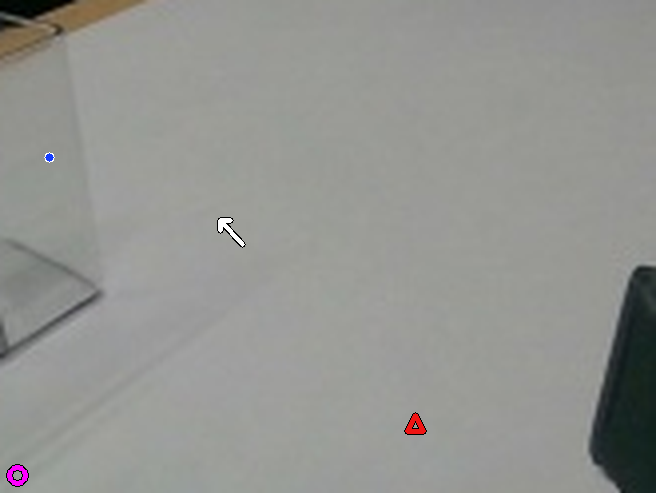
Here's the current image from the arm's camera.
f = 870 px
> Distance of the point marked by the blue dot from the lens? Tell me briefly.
It's 23.5 centimeters away.
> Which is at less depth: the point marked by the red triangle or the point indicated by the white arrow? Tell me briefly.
The point marked by the red triangle is nearer the lens.
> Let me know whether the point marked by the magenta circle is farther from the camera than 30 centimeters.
No.
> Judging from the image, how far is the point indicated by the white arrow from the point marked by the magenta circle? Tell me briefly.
13.3 centimeters or so.
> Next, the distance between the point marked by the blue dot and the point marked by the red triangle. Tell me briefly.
That's roughly 12.2 centimeters.
